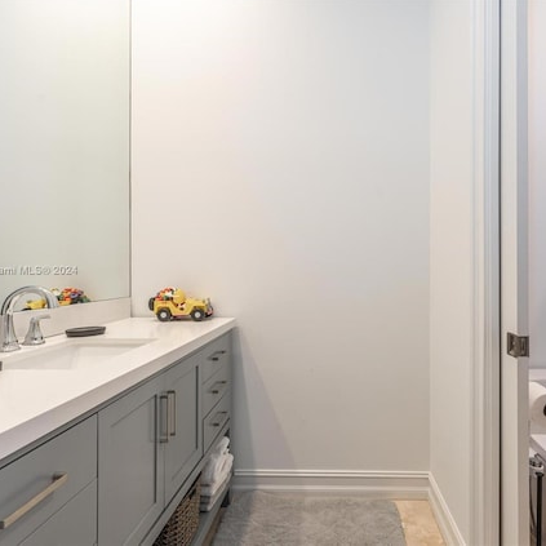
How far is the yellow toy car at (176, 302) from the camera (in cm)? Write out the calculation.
Endpoints: (147, 306), (212, 305)
Real size ≈ 29.9 cm
Size in pixels = √((212 − 147)² + (306 − 305)²) = 65 px
Focal length ≈ 400 px
Distance = focal length × real size ÷ size in pixels = 400 × 29.9 ÷ 65 = 184.0 cm
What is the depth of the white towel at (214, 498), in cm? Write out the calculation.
Endpoints: (230, 476), (201, 511)
Real size ≈ 17.9 cm
Size in pixels = √((230 − 201)² + (511 − 476)²) = 45 px
Distance = focal length × real size ÷ size in pixels = 400 × 17.9 ÷ 45 = 159.1 cm
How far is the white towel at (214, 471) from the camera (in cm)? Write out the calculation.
Endpoints: (227, 453), (208, 485)
Real size ≈ 14.8 cm
Size in pixels = √((227 − 208)² + (485 − 453)²) = 37 px
Distance = focal length × real size ÷ size in pixels = 400 × 14.8 ÷ 37 = 160.0 cm
